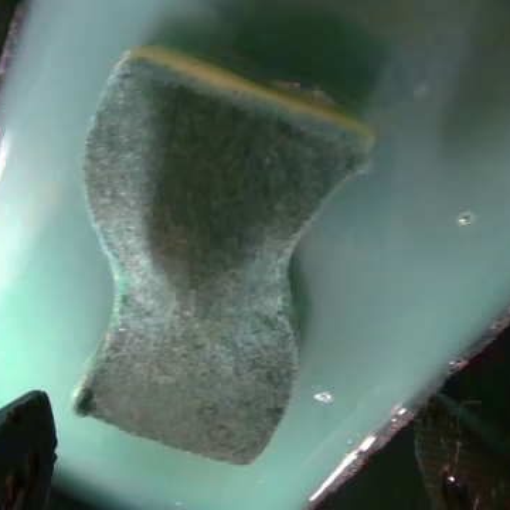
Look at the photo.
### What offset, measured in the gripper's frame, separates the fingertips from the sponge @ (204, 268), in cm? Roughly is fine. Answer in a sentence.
To bring the fingertips to the sponge @ (204, 268), the gripper must move 1 centimeter left, 1 centimeter up and 5 centimeters forward.

